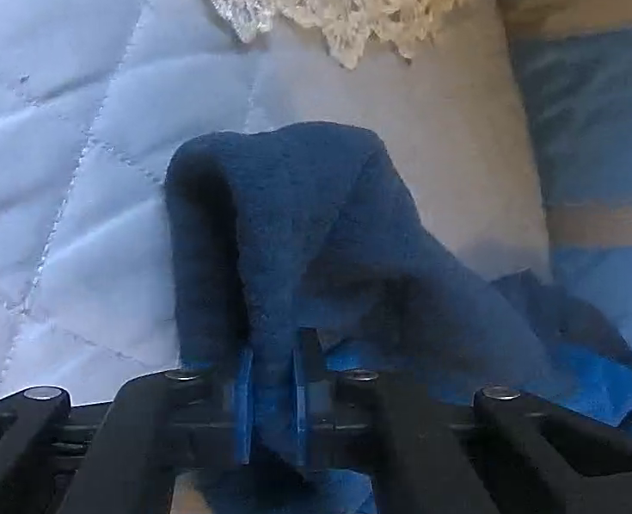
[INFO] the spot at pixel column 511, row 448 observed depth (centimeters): 8.4
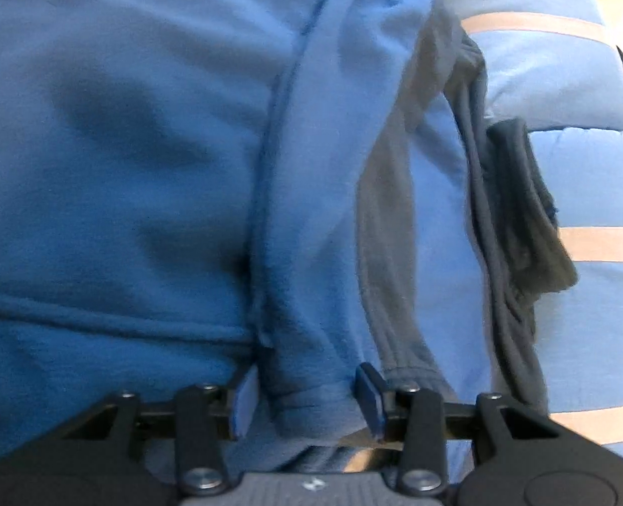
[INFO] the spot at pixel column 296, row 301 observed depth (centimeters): 13.5
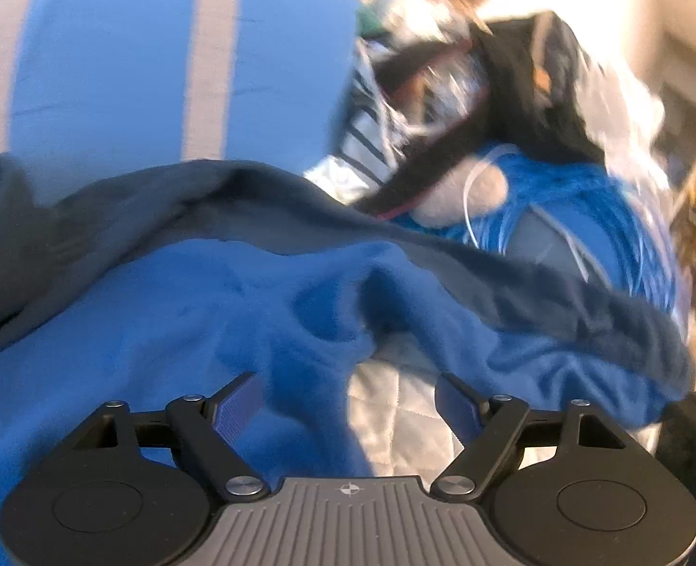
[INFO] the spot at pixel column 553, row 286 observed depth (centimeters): 30.8
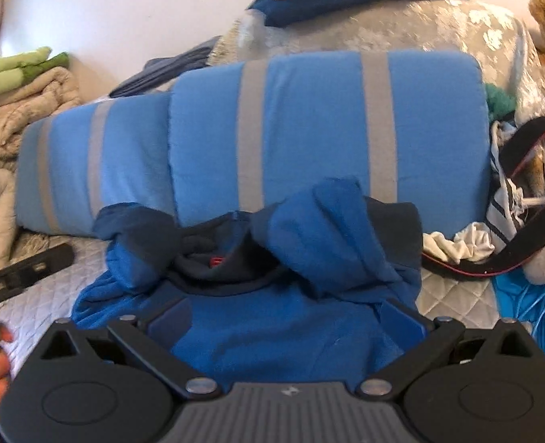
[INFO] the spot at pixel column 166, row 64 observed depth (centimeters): 62.6
